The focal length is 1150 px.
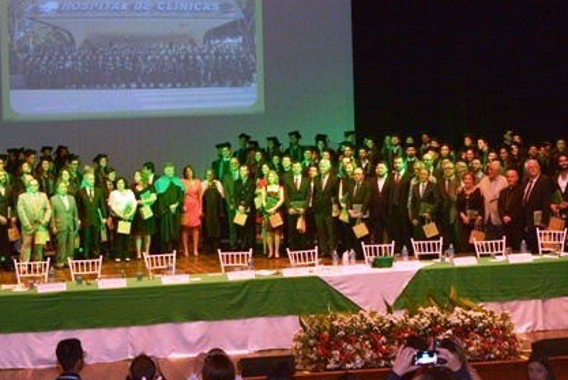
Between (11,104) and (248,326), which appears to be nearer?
(248,326)

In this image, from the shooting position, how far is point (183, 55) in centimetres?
1711

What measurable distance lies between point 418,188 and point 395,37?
4.29 m

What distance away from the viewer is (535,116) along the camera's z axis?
19174 millimetres

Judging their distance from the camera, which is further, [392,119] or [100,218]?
[392,119]

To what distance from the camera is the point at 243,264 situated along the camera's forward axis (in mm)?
11308

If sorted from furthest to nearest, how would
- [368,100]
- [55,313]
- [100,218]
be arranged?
[368,100]
[100,218]
[55,313]

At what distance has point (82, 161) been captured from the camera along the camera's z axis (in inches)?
684

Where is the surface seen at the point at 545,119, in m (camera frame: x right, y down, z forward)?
(4.26, -1.16, 19.17)

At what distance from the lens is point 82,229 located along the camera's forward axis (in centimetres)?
1602

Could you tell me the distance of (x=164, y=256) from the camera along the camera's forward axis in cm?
1071

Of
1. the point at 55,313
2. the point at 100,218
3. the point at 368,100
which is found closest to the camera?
the point at 55,313

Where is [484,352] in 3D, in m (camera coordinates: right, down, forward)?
(1.55, 1.25, 9.17)

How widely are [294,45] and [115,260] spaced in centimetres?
462

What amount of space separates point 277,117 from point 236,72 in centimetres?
106

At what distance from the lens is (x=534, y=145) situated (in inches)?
704

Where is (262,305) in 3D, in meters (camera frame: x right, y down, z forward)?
(-0.19, 1.00, 10.03)

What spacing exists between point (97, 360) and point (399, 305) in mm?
2693

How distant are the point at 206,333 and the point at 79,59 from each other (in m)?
7.83

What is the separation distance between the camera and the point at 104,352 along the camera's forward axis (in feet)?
31.9

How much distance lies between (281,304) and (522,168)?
24.3 feet

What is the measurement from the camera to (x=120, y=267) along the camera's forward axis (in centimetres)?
1528
